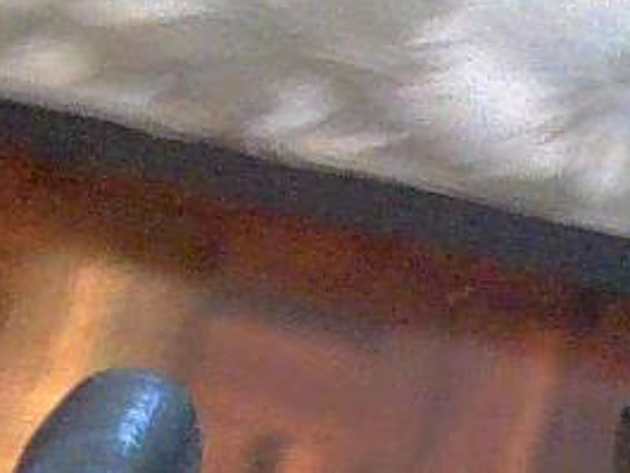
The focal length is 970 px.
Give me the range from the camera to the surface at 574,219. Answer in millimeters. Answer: It's about 492 millimeters away.
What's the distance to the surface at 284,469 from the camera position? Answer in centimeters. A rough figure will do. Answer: About 68 centimeters from the camera.
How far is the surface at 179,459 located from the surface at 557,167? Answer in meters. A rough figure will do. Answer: I'd say 0.38 meters.
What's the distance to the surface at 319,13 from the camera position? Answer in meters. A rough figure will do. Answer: Roughly 0.37 meters.
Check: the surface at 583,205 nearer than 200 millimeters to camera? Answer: No.
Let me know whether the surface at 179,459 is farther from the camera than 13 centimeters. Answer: No.
